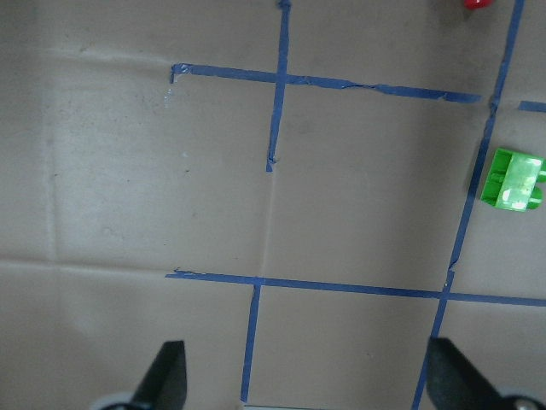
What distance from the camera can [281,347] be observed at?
0.52 metres

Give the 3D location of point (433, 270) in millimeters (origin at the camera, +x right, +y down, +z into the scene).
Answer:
(195, 85, 495)

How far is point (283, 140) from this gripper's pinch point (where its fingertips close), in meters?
0.31

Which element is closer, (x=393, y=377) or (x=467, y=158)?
(x=467, y=158)

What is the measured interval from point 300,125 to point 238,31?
11.7 centimetres

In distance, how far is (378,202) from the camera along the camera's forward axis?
0.47 meters

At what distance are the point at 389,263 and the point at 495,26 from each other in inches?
11.31

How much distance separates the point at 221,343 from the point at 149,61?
35.4cm

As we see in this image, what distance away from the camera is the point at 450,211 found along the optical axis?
47.3cm

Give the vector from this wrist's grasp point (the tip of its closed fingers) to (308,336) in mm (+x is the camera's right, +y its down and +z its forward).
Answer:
(29, 117, 358)

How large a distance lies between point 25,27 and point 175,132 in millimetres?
180

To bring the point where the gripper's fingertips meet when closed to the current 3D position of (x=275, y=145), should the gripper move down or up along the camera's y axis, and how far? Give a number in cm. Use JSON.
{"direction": "up", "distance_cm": 12.4}

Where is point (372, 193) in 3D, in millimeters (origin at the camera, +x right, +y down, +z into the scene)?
(111, -10, 463)

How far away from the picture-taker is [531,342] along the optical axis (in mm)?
531

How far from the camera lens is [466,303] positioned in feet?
1.67

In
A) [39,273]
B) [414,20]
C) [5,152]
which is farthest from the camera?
[39,273]

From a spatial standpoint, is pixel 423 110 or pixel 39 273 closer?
pixel 423 110

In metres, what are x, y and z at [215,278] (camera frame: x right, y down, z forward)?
(-0.078, 0.094, 0.489)

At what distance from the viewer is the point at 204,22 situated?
40.3 centimetres

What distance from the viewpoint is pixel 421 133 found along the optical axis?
44.4 centimetres

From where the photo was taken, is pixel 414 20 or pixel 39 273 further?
pixel 39 273

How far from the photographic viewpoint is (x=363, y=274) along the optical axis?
49.4 cm

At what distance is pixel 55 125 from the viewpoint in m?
0.43

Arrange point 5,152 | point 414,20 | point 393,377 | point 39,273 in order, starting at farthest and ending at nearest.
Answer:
point 393,377, point 39,273, point 5,152, point 414,20

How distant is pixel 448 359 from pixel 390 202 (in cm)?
35.1

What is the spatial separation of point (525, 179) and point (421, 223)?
11.8cm

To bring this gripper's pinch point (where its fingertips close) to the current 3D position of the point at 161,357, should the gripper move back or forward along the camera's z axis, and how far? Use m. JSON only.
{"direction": "back", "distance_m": 0.030}
